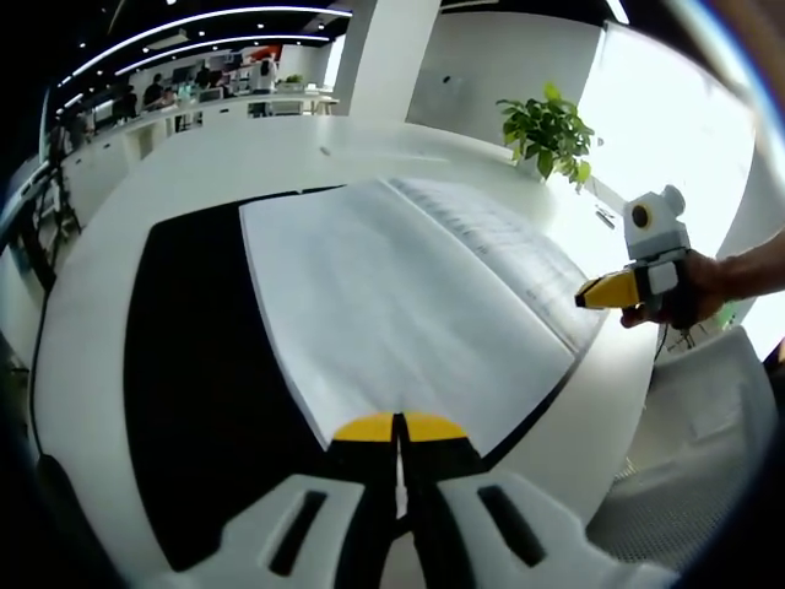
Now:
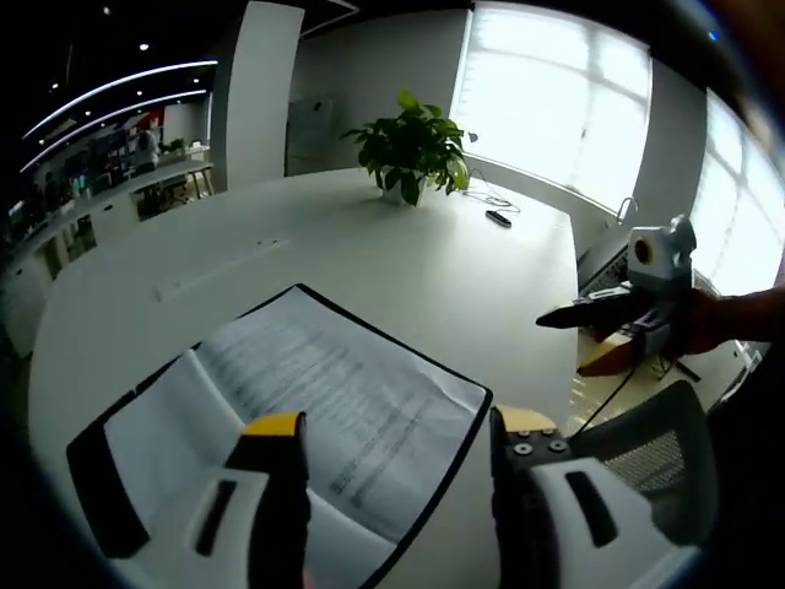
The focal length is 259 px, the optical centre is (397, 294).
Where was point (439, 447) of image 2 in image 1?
hidden
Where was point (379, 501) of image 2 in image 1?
[558, 317]
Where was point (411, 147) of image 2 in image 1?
[549, 133]
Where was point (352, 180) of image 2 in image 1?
[486, 147]
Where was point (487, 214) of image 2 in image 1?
[596, 213]
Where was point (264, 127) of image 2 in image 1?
[393, 82]
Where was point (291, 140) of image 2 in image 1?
[413, 103]
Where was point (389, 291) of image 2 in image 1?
[537, 216]
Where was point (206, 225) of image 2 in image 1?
[362, 129]
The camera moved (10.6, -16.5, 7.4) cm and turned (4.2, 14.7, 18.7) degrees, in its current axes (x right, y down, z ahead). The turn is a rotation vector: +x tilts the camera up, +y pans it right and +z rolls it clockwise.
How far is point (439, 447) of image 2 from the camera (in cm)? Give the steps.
In image 1: hidden, so can't triangulate
Depth by eye ≈ 20.1 cm
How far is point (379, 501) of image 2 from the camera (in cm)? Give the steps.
In image 1: (558, 317)
Lens distortion: too large to triangulate
Depth by eye ≈ 15.5 cm
